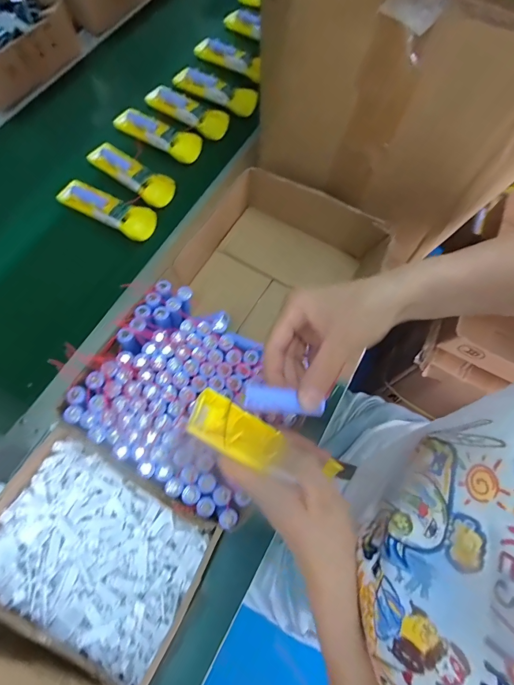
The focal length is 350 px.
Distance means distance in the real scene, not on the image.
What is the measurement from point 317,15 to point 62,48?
545mm

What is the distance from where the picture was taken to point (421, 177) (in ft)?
1.500

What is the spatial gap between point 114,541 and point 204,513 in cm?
10.8

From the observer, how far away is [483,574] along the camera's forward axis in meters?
0.217

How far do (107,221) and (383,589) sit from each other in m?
0.558

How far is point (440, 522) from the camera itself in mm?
249

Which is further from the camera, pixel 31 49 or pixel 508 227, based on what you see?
pixel 508 227

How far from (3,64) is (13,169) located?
0.167 metres

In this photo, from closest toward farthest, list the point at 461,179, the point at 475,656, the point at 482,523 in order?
1. the point at 475,656
2. the point at 482,523
3. the point at 461,179

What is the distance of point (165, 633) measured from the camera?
311mm

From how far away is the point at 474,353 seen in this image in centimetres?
66.0

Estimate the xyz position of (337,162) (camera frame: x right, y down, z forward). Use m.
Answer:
(0.108, -0.239, 0.484)

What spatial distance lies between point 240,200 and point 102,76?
20.88 inches

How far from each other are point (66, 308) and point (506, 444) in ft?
2.758

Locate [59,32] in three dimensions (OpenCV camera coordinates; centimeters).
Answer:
(-34.6, -54.1, 63.3)

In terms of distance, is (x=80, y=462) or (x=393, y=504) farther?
(x=80, y=462)

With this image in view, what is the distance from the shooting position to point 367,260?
535 mm

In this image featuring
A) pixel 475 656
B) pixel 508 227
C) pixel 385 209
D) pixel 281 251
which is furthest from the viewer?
pixel 508 227

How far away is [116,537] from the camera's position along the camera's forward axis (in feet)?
1.189

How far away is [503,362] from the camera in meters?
0.648

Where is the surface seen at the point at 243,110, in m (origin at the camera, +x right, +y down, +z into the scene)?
(-0.025, -0.410, 0.640)

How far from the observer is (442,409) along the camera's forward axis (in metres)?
0.825
